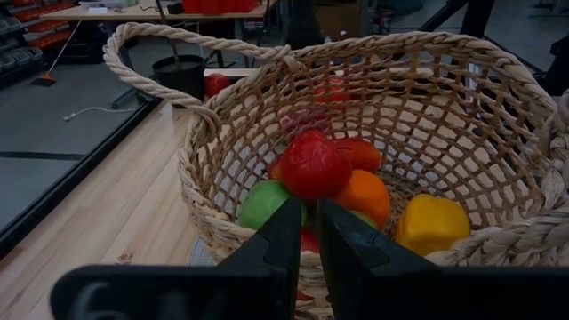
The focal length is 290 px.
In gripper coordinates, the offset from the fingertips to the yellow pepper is 14 cm to the right, 10 cm down and 16 cm forward.
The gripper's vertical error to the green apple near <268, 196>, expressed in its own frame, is 9 cm down.
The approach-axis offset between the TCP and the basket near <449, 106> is 21 cm.
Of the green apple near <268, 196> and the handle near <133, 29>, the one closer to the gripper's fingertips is the green apple.
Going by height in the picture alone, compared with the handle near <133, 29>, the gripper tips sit lower.
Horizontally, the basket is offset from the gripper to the right.
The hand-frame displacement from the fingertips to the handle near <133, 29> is 15 cm to the left, 8 cm up and 19 cm forward.
